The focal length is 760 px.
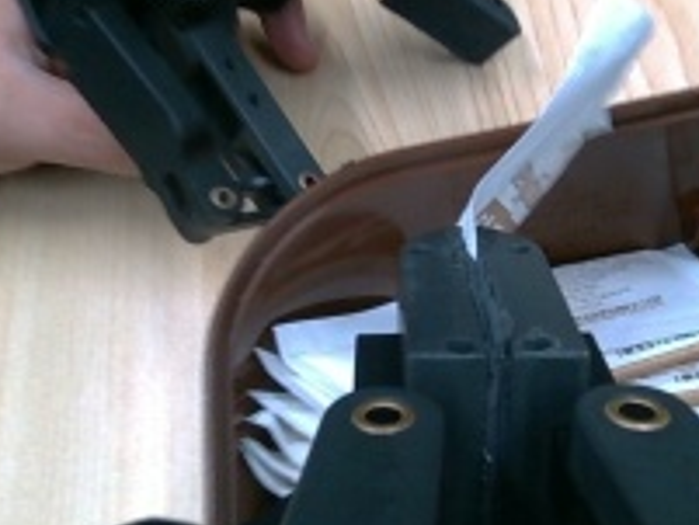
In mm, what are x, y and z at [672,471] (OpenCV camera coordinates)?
(27, 17, 62)

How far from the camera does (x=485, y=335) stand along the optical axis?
0.274ft

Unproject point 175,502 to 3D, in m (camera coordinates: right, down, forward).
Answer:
(-0.044, 0.061, 0.198)

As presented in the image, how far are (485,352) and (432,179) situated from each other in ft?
0.268

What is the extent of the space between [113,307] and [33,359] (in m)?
0.027

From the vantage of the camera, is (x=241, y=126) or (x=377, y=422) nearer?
(x=377, y=422)

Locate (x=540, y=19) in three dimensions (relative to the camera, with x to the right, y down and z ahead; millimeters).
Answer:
(65, -83, 251)

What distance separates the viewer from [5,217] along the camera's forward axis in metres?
0.258

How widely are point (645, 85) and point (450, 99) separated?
0.201ft

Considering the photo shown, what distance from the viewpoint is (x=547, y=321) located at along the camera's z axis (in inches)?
3.34

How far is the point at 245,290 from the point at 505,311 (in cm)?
7.4

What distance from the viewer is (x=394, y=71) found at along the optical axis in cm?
25.5

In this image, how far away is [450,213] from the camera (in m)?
0.167

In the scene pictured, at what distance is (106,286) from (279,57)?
0.095 m

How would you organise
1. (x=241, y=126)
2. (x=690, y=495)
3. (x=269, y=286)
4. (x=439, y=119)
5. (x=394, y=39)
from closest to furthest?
1. (x=690, y=495)
2. (x=269, y=286)
3. (x=241, y=126)
4. (x=439, y=119)
5. (x=394, y=39)

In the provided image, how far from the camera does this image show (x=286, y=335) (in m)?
0.164

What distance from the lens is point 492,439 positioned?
0.262ft

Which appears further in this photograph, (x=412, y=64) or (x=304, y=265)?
(x=412, y=64)

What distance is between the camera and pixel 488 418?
80mm

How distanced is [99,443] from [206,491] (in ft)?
0.298

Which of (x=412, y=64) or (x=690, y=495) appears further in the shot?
(x=412, y=64)

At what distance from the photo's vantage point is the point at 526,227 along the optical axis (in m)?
0.174

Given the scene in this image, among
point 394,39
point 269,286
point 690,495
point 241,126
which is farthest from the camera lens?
point 394,39
